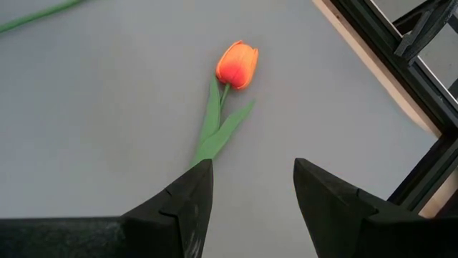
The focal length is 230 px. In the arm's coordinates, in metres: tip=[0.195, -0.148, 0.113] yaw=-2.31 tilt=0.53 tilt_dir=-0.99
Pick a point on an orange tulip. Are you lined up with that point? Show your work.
Orange tulip: at (236, 63)
Spot straight below the gripper: (225, 167)
Gap right in the picture ≈ 0.006 m
Gap up in the picture ≈ 0.095 m
Picture right, in the arm's axes = (cos(yaw), sin(yaw)) = (cos(-2.31), sin(-2.31)) = (-0.674, -0.739)
Picture up, in the arm's axes = (-sin(yaw), cos(yaw)) = (0.739, -0.674)
Move = gap right × picture right + gap up × picture up = 0.006 × (-0.674, -0.739) + 0.095 × (0.739, -0.674) = (0.066, -0.068) m
Goal = tip + move = (0.195, -0.148) + (0.066, -0.068) = (0.261, -0.216) m
Length of the move = √(0.066² + (-0.068)²) = 0.095 m
Lined up (within 0.02 m)? 0.095 ≥ 0.02, so no
